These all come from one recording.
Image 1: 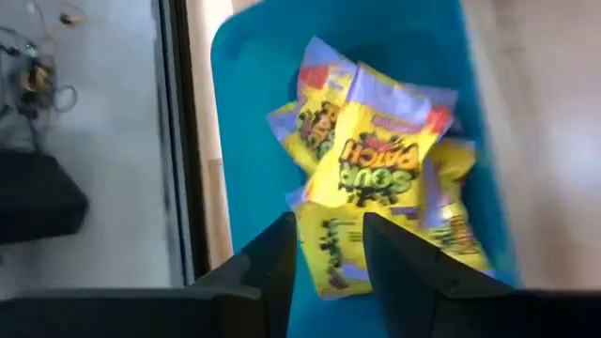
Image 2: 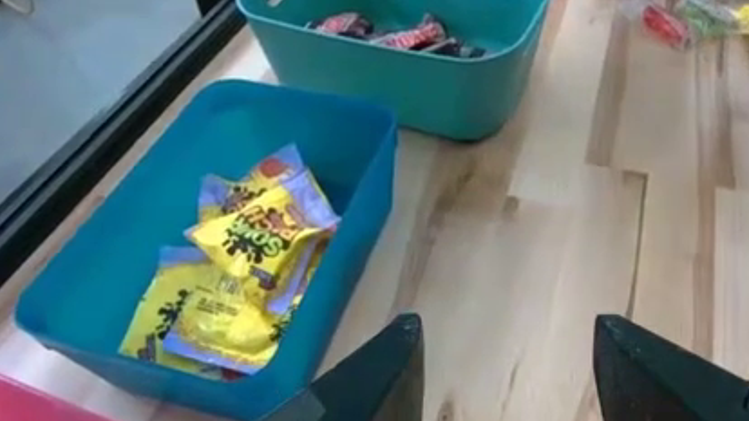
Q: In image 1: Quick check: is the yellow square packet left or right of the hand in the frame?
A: Right
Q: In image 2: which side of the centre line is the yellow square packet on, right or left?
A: Left
